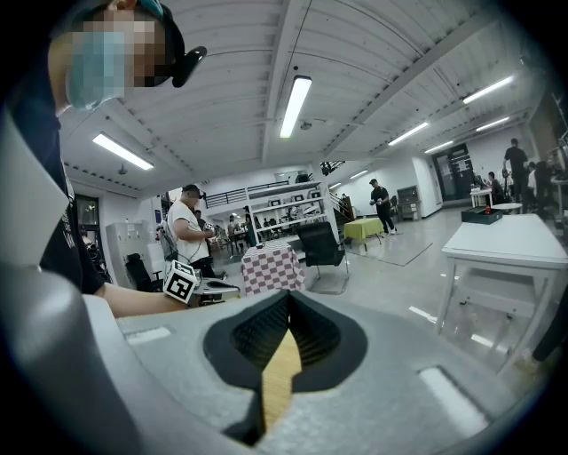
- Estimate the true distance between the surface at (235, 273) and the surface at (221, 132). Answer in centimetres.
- About 326.5 cm.
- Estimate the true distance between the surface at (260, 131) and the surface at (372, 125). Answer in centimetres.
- About 283.1 cm.
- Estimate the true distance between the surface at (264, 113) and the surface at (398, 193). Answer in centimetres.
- About 542.9 cm.
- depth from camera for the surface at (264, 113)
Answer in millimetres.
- About 1866 mm.
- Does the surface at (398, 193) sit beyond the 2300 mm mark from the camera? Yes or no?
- Yes.
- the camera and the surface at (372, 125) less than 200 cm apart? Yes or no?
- No.
